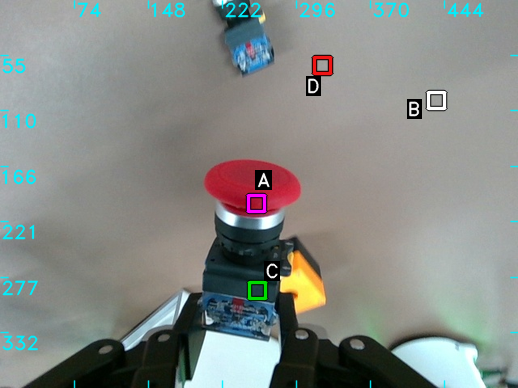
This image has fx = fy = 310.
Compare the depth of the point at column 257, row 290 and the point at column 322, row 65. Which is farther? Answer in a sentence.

Between the point at column 257, row 290 and the point at column 322, row 65, the greater distance from the camera belongs to the point at column 322, row 65.

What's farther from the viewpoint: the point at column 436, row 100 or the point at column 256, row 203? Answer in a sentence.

Between the point at column 436, row 100 and the point at column 256, row 203, the object deeper in the scene is the point at column 436, row 100.

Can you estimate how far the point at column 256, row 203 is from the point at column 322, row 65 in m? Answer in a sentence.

Going straight from the point at column 322, row 65 to the point at column 256, row 203 covers 0.237 metres.

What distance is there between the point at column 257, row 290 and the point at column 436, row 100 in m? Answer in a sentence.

The point at column 257, row 290 and the point at column 436, row 100 are 0.301 metres apart.

